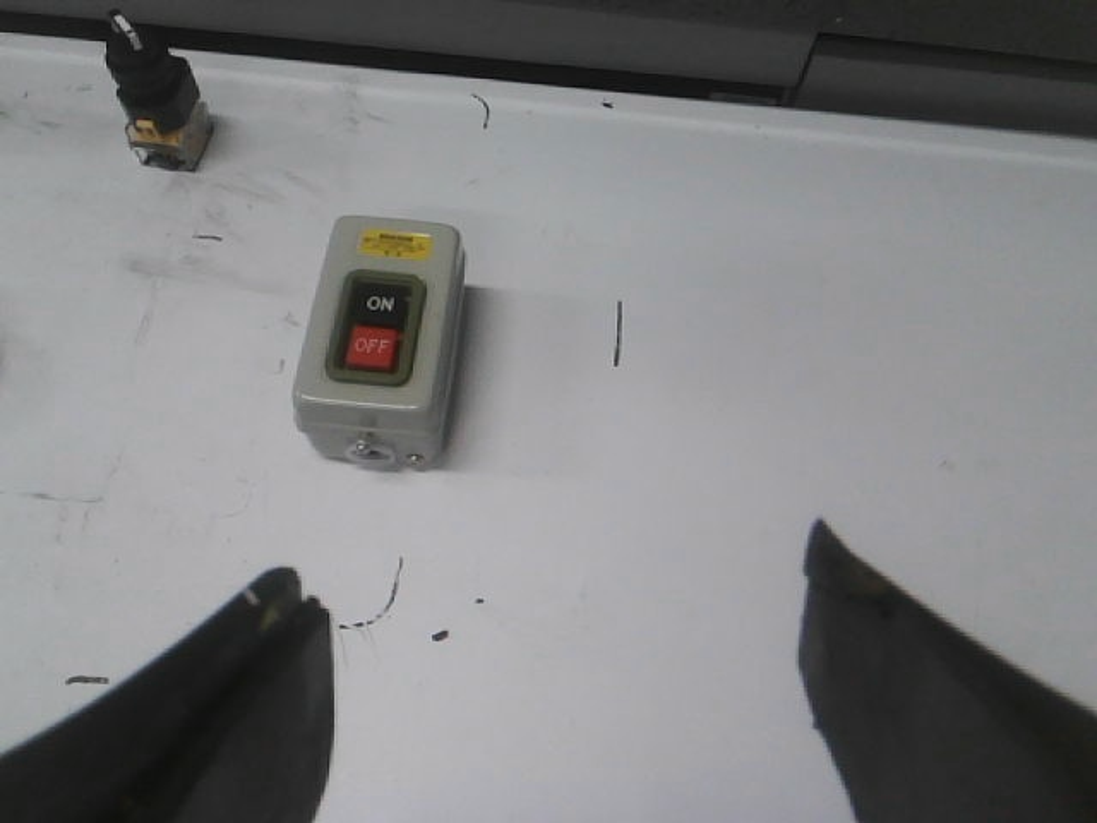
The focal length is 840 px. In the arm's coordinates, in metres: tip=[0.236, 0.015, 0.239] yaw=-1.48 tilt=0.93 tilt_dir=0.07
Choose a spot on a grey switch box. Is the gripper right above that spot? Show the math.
Grey switch box: pixel (379, 352)
Going straight down, the gripper lands at: (549, 816)
Gap right in the picture ≈ -0.065 m
Gap up in the picture ≈ 0.156 m
Picture right, in the arm's axes = (cos(yaw), sin(yaw)) = (cos(-1.48), sin(-1.48)) = (0.091, -0.996)
Picture up, in the arm's axes = (-sin(yaw), cos(yaw)) = (0.996, 0.091)
Move = gap right × picture right + gap up × picture up = -0.065 × (0.091, -0.996) + 0.156 × (0.996, 0.091) = (0.149, 0.079) m
Goal = tip + move = (0.236, 0.015) + (0.149, 0.079) = (0.385, 0.094) m
Length of the move = √(0.149² + 0.079²) = 0.169 m
Lined up (within 0.02 m)? 0.169 ≥ 0.02, so no
